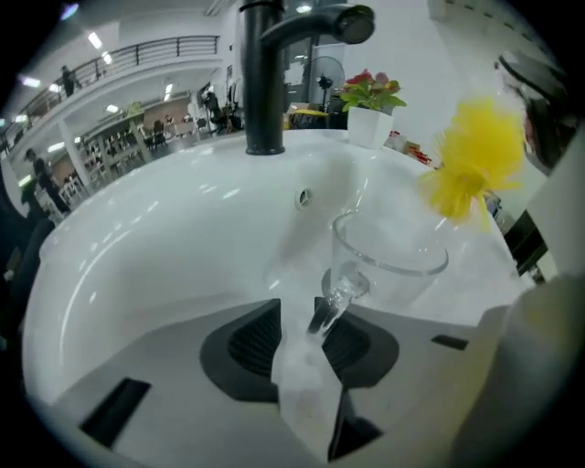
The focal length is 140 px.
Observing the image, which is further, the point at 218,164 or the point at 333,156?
the point at 333,156

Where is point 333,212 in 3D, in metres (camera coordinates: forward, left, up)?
(0.180, -0.051, 0.027)

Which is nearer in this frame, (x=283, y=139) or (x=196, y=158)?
(x=196, y=158)

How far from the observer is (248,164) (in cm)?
11.8

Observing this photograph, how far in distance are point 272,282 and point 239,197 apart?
9.7 centimetres

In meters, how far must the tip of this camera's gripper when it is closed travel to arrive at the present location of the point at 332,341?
0.04

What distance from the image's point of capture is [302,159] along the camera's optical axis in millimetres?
140

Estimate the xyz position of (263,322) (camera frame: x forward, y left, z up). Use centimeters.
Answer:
(8.2, 2.1, -6.0)

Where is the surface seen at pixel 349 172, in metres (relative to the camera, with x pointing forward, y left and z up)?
(0.180, -0.077, 0.086)

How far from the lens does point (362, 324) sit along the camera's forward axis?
0.202 ft

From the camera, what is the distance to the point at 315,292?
0.15 meters

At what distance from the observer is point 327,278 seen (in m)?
0.17

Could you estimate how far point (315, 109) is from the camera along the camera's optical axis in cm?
177.1

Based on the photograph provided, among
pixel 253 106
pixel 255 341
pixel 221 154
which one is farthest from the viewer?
pixel 221 154

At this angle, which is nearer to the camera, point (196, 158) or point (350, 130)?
point (196, 158)

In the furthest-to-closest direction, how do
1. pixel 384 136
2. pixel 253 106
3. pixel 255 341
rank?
pixel 384 136
pixel 253 106
pixel 255 341

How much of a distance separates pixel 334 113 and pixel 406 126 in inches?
40.35

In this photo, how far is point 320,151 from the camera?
16.5 centimetres

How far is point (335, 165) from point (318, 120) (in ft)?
6.63

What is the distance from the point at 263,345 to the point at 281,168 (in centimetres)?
14.9

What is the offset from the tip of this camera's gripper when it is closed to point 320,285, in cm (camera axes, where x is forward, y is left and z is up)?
(4.8, -2.2, -1.0)

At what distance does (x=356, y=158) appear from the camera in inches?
7.29

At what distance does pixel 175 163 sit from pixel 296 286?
0.625 feet

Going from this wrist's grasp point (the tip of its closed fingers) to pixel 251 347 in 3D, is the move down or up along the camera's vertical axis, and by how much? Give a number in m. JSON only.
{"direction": "down", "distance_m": 0.020}

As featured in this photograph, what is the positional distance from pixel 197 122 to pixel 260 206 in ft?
16.87

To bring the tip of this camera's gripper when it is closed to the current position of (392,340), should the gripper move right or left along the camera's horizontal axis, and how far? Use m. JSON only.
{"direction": "right", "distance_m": 0.038}

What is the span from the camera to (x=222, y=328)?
0.06 m
